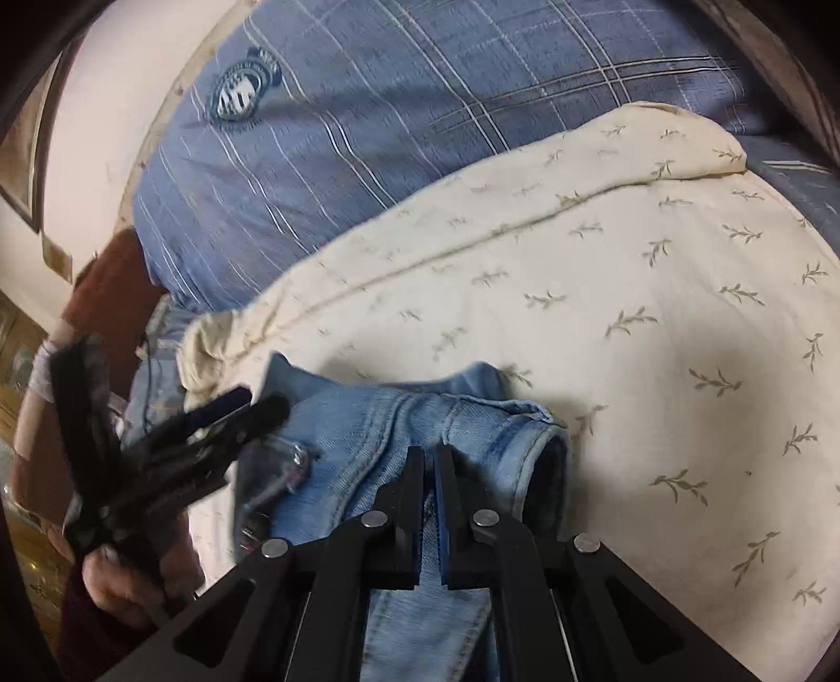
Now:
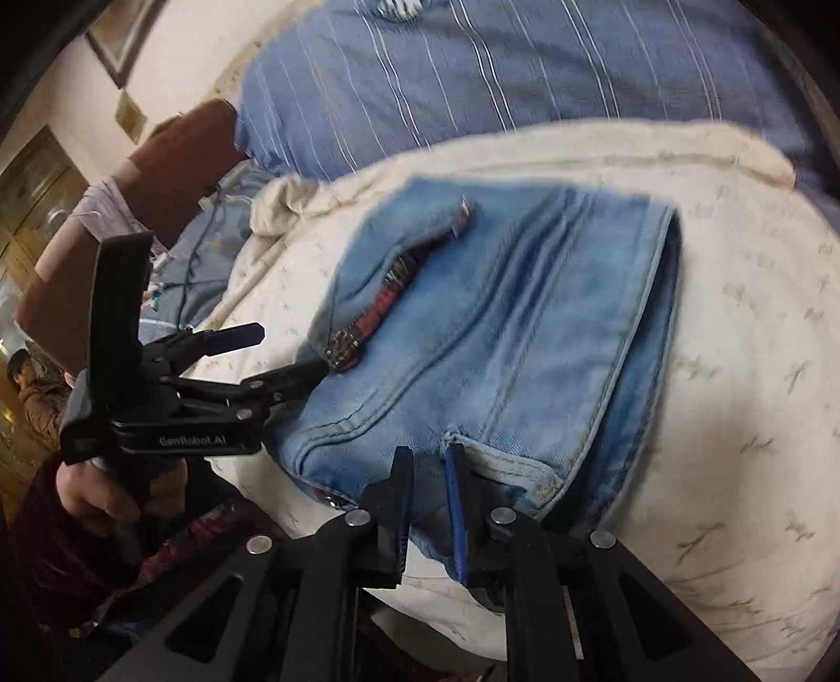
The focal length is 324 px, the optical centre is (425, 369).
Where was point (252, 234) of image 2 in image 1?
[187, 391]
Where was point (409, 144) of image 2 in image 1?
[298, 253]
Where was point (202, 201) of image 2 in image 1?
[138, 351]
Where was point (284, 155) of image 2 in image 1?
[191, 292]
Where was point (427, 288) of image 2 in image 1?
hidden
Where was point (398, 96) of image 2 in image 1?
[269, 205]
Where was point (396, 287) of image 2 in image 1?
hidden
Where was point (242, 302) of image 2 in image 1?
hidden
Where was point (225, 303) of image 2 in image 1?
hidden
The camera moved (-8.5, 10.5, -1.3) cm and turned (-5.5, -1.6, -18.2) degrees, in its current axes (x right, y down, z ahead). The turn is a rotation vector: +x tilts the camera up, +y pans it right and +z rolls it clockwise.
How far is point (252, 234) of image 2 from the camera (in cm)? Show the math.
Match in image 1: (187, 391)
Lens distortion: too large to triangulate
Depth by eye: about 48.8 cm
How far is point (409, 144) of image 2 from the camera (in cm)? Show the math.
Match in image 1: (298, 253)
Lens distortion: too large to triangulate
Depth by eye: about 43.8 cm
